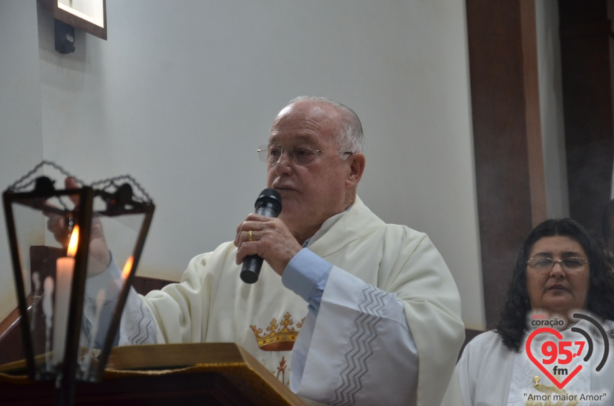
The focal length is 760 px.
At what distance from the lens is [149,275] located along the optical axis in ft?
11.0

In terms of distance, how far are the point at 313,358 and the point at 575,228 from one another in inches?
65.1

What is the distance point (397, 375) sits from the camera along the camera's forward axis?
223 cm

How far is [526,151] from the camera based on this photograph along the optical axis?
5.17 m

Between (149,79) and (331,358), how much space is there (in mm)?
1804

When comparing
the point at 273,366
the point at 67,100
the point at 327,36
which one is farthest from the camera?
the point at 327,36

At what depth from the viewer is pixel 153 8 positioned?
3.53 meters

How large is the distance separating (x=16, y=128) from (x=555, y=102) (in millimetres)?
4666

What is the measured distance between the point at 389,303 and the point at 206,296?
79cm

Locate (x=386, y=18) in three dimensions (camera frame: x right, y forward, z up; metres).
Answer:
(0.55, 5.20, 1.27)

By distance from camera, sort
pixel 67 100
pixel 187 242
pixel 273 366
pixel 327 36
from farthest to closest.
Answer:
1. pixel 327 36
2. pixel 187 242
3. pixel 67 100
4. pixel 273 366

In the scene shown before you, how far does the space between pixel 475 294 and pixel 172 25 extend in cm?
283

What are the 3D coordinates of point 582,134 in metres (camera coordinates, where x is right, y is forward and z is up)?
(2.26, 6.22, 0.57)

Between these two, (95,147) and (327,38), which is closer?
(95,147)

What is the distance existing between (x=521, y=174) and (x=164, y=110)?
2.72 meters

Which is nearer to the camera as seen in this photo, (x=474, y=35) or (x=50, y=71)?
(x=50, y=71)

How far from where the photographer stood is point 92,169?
3.10 metres

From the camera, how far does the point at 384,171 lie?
16.4 ft

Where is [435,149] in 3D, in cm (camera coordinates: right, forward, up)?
(90, 529, 37)

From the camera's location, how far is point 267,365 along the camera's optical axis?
99.0 inches

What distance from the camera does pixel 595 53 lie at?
6.22 meters

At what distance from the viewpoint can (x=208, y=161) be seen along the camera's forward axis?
3.80 meters

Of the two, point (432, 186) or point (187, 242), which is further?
point (432, 186)
